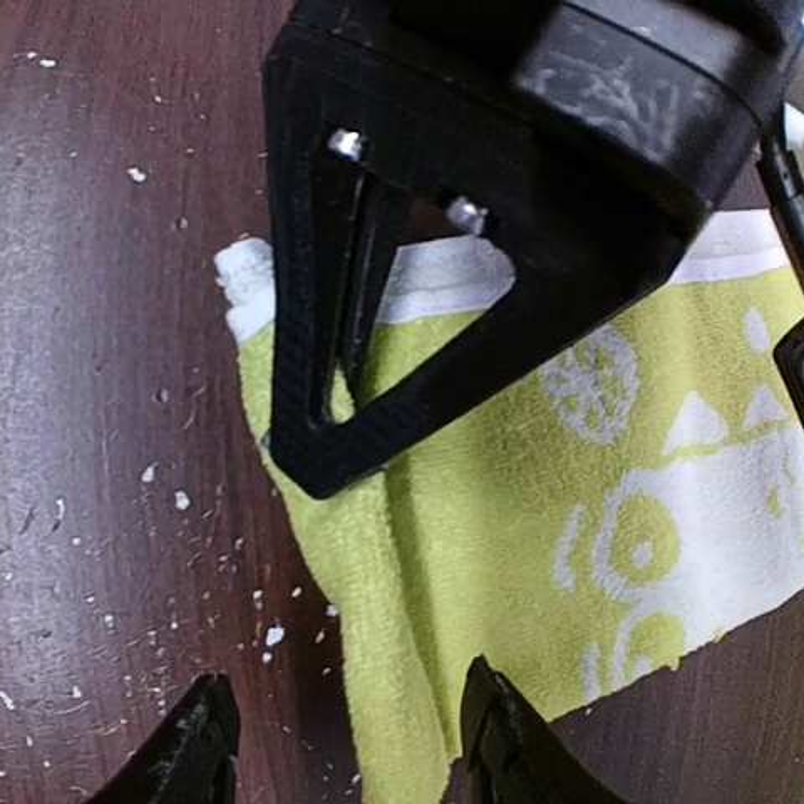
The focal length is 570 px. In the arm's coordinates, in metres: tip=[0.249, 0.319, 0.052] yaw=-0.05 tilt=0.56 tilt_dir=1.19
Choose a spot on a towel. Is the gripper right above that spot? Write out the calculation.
Towel: pixel (553, 503)
Where the gripper would land: (338, 675)
Gap right in the picture: about 0.056 m
Gap up in the picture: about 0.032 m
Picture right, in the arm's axes = (cos(yaw), sin(yaw)) = (cos(-0.05), sin(-0.05)) = (0.999, -0.050)
Picture up, in the arm's axes = (-sin(yaw), cos(yaw)) = (0.050, 0.999)
Move = gap right * picture right + gap up * picture up = 0.056 * (0.999, -0.050) + 0.032 * (0.050, 0.999) = (0.058, 0.029) m
Goal = tip + move = (0.249, 0.319) + (0.058, 0.029) = (0.307, 0.348) m
Distance to move = sqrt(0.058^2 + 0.029^2) = 0.065 m
Lined up (within 0.02 m)? 0.065 >= 0.02, so no
